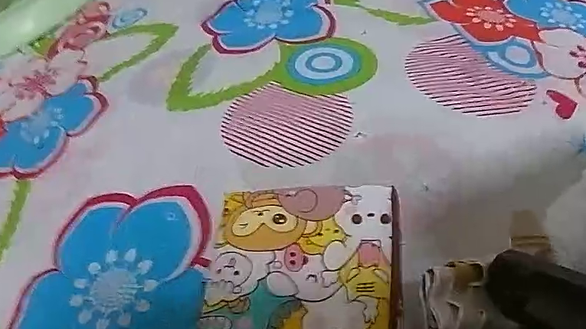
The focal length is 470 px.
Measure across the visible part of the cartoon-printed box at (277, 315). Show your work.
Physical size ≈ 4.8 cm
Endpoints: (202, 310), (395, 324)
Size in pixels = sqrt((395 - 202)^2 + (324 - 310)^2) = 194 px
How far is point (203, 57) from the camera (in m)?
0.234
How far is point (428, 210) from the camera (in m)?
0.155
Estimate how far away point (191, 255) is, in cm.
15.5
